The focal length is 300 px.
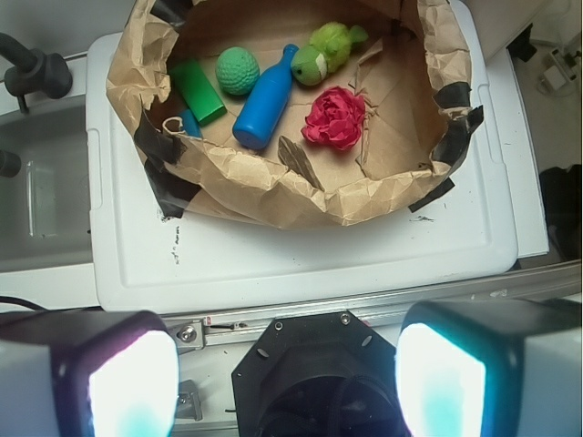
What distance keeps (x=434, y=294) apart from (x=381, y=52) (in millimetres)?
238

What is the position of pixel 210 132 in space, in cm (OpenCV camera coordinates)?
(-6.4, -8.8, 29.2)

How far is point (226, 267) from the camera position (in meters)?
0.280

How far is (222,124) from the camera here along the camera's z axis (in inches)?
11.46

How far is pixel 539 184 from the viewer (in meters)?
0.280

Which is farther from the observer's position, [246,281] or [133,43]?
[246,281]

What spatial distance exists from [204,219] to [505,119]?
12.35 inches

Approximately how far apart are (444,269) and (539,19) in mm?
233

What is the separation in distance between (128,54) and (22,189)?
8.93 inches

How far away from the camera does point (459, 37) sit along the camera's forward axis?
0.638ft

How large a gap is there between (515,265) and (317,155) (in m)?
0.221

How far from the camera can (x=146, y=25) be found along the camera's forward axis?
20.2cm

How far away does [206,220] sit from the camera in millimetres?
284

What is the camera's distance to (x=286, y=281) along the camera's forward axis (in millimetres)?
277

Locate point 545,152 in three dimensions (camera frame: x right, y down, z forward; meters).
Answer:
(0.275, -0.072, 0.283)

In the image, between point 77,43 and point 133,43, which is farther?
point 77,43

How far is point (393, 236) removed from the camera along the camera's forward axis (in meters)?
0.279

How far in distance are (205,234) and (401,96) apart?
0.232 meters

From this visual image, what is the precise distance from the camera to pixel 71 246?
0.304 meters

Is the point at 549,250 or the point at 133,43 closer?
the point at 133,43

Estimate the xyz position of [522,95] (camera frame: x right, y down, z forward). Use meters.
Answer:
(0.254, -0.132, 0.286)
